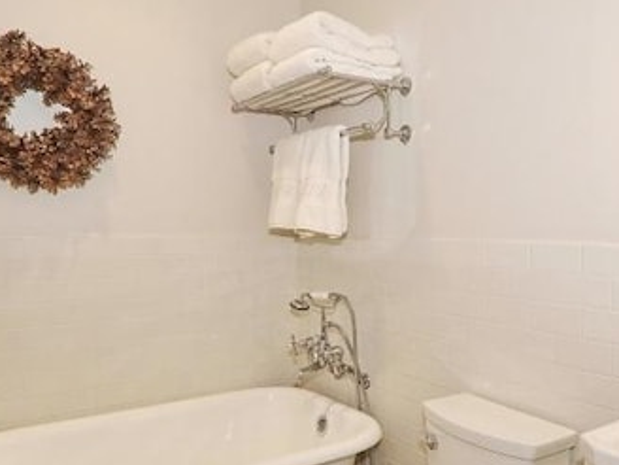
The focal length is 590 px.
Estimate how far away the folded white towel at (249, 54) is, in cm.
228.9
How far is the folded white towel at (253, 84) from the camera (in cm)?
223.8
